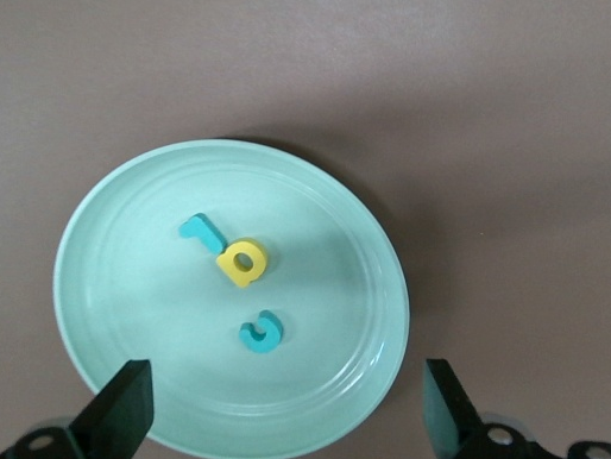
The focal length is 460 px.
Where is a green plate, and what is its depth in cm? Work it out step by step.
Location: (138, 299)
Edges: (94, 187), (370, 413)
Span in pixels = sqrt((370 - 94)**2 + (413 - 187)**2) = 357 px
Real span ~ 19.7 cm
Distance from the camera = focal length * real span / span in pixels = 460 * 19.7 / 357 = 25.4 cm
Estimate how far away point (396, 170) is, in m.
0.25
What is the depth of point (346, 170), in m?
0.25
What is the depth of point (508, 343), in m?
0.27
